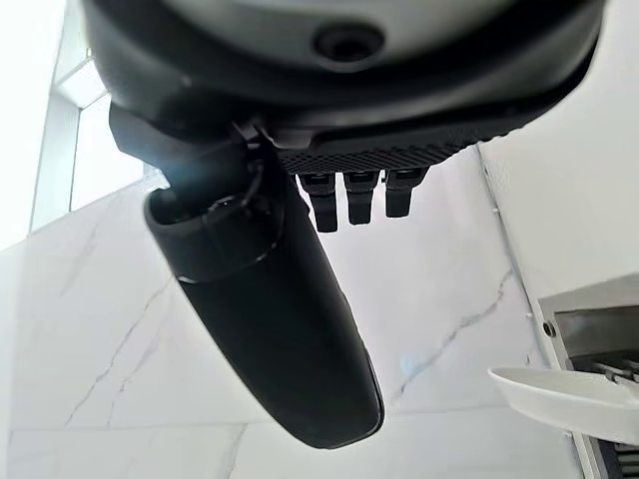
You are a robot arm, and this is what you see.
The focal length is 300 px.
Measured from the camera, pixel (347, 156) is 2.8in away.
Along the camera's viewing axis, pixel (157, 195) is 2.4in out.
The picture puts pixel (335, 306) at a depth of 3.0in.
